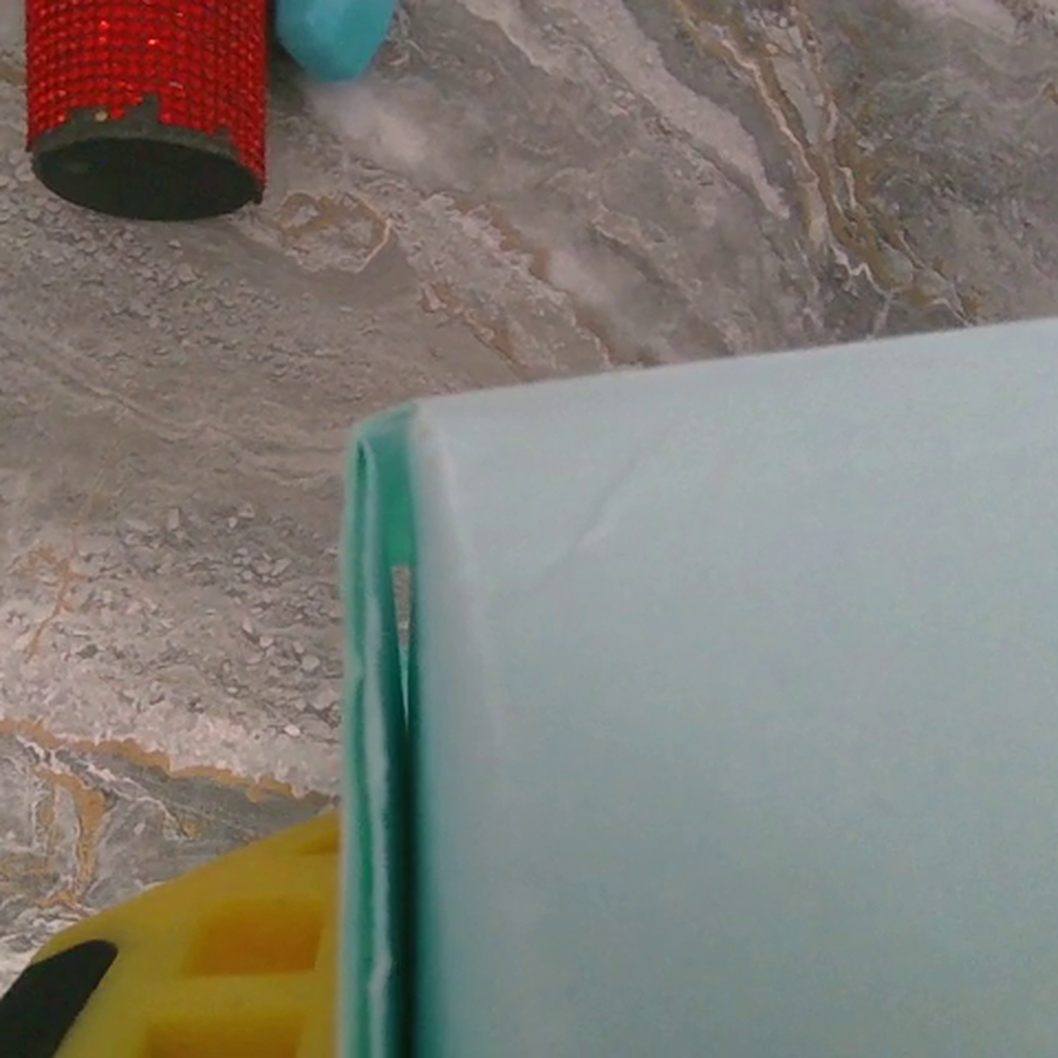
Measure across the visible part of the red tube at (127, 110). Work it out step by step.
Actual span ≈ 3.7 cm
Opposite edges: (27, 110), (265, 110)
Apparent span = 265 - 27 = 238 px
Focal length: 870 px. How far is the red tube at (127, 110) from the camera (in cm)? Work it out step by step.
Distance = focal length × actual span / apparent span = 870 × 3.7 / 238 = 13.5 cm
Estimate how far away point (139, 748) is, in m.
0.163
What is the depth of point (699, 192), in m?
0.195
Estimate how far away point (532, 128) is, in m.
0.185
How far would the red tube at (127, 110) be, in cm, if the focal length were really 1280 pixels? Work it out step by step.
Distance = focal length × actual span / apparent span = 1280 × 3.7 / 238 = 19.9 cm
